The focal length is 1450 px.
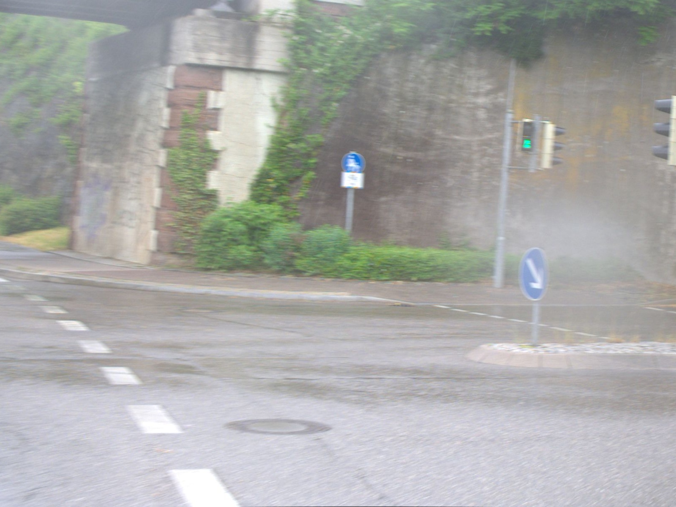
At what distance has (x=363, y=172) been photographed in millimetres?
28354

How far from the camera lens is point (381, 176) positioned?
100 feet

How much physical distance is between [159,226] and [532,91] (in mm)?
8850

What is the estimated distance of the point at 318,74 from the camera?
3164 centimetres

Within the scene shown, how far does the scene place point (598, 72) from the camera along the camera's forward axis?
96.0 feet

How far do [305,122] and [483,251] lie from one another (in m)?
5.09

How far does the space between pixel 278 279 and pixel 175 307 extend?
4.93 metres

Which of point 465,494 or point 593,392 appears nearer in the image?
point 465,494

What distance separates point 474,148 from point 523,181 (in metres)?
1.28

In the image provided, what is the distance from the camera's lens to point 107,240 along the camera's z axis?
120 feet

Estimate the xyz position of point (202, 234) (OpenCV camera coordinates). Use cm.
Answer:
(-291, -41, 3119)

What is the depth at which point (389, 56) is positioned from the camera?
31.0 meters

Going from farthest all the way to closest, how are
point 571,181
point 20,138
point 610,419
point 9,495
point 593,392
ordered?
point 20,138
point 571,181
point 593,392
point 610,419
point 9,495

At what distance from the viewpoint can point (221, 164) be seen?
3128 centimetres

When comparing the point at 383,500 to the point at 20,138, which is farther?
the point at 20,138

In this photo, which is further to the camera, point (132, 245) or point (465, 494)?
point (132, 245)

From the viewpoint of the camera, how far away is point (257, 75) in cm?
3160

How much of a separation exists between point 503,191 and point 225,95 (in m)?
6.48

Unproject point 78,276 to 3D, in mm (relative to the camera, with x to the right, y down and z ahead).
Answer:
(-5260, 475, 29430)

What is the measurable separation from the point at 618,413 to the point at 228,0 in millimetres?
21224

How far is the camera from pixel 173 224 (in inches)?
1242

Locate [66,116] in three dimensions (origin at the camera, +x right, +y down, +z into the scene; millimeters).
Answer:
(-8977, -4518, 48050)

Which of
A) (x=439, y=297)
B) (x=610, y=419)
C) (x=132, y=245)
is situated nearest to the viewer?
(x=610, y=419)
